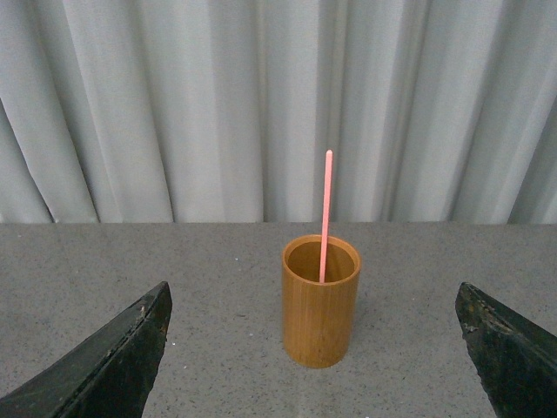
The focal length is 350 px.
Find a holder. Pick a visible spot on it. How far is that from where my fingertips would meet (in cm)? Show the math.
Where the fingertips would meet: pixel (306, 291), depth ≈ 10.0 cm
Holder: pixel (319, 300), depth ≈ 33.4 cm
Ahead = object depth − fingertip depth = 33.4 − 10.0 = 23.4 cm
Right of the fingertips ≈ 3.1 cm
Down from the fingertips ≈ 6.2 cm
Straight-line distance = √(ahead² + right² + down²) = √(23.4² + 3.1² + 6.2²) = 24.4 cm
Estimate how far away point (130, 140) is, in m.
0.56
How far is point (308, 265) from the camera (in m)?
0.40
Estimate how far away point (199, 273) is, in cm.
52.9
